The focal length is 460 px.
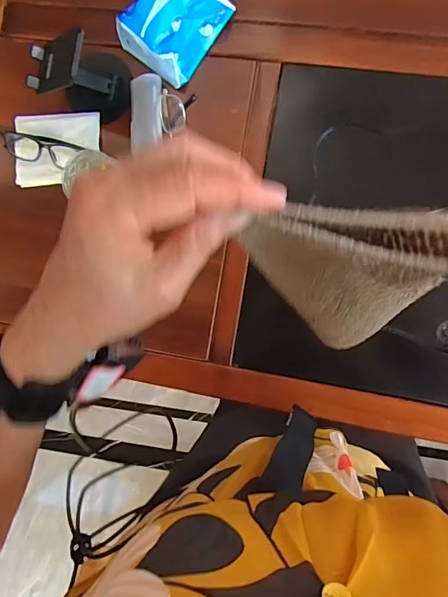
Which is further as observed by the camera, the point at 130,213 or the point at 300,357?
the point at 300,357

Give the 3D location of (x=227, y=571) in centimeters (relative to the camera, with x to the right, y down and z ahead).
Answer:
(0.2, 12.6, 21.2)

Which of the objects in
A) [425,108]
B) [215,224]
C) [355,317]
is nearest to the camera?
[215,224]

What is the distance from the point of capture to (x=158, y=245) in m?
0.241

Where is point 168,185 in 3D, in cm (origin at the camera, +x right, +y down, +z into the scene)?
(-2.5, -5.1, 20.6)

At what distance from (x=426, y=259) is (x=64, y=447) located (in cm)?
134.2

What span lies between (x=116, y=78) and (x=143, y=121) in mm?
69

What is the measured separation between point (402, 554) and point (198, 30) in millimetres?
596

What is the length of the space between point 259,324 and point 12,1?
660 millimetres

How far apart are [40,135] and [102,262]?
0.505 meters

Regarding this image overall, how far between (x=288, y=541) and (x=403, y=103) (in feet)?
2.685

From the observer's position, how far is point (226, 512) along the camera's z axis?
0.831 ft

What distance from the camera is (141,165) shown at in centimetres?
22.1

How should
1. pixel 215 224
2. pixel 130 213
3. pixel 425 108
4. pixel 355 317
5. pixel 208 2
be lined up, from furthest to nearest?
1. pixel 425 108
2. pixel 208 2
3. pixel 355 317
4. pixel 215 224
5. pixel 130 213

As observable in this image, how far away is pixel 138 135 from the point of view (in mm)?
603

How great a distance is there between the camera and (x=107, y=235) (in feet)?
0.685

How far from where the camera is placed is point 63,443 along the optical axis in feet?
4.423

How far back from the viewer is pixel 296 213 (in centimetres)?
23.5

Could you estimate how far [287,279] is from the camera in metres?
0.359

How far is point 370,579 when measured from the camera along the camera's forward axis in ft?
0.694

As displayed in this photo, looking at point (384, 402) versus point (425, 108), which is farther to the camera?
point (425, 108)

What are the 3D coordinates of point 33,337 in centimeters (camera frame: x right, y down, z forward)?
(-10.3, 2.1, 24.9)

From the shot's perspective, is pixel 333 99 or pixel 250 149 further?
pixel 333 99
